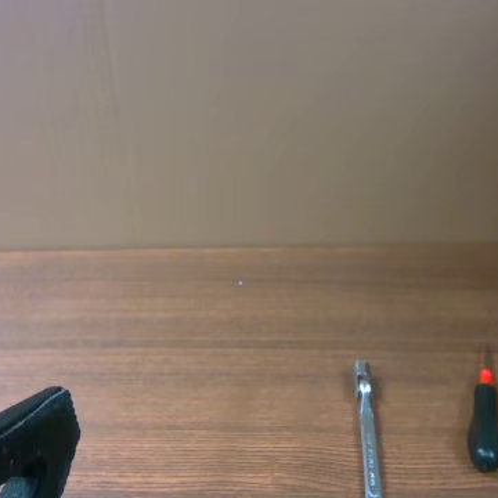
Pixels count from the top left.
A guess about which side of the wrench @ (360, 368) the screwdriver @ (483, 437) is on turned out incorrect. Which side was guessed, left or right?
Left
If you had to nudge the wrench @ (360, 368) out of the gripper's reach, which direction, left or right, in the camera frame would you nudge it?
Right
